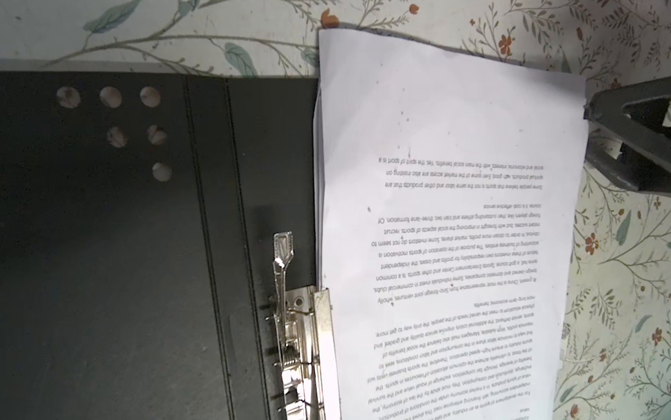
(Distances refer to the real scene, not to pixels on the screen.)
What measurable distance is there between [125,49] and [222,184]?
0.066 metres

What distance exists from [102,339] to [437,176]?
198 millimetres

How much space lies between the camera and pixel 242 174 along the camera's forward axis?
18.1 cm

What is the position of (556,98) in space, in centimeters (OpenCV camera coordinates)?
(16.5, -7.7, 28.8)

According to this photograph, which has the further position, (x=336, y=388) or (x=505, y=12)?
(x=505, y=12)

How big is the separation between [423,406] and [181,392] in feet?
0.512

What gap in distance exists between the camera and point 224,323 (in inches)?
7.04

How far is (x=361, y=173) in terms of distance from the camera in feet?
0.694

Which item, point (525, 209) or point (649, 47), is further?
point (649, 47)

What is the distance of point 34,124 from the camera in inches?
5.61

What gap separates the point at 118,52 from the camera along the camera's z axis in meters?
0.160

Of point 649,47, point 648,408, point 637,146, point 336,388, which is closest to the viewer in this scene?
point 336,388

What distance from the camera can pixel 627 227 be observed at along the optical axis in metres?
0.355

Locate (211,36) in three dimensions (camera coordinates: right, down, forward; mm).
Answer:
(-59, -75, 178)

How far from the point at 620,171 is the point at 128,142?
0.331 meters

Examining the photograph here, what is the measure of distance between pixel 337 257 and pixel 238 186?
0.064 meters

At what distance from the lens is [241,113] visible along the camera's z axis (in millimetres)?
181

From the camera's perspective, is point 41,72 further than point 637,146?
No

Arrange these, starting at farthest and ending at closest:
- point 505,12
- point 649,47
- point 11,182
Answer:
point 649,47
point 505,12
point 11,182

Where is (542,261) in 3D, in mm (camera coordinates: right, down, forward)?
(157, 38, 286)

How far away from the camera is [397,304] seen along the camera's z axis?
0.226 meters

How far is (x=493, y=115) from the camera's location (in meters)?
0.257

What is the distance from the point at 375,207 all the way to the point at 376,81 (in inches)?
2.61
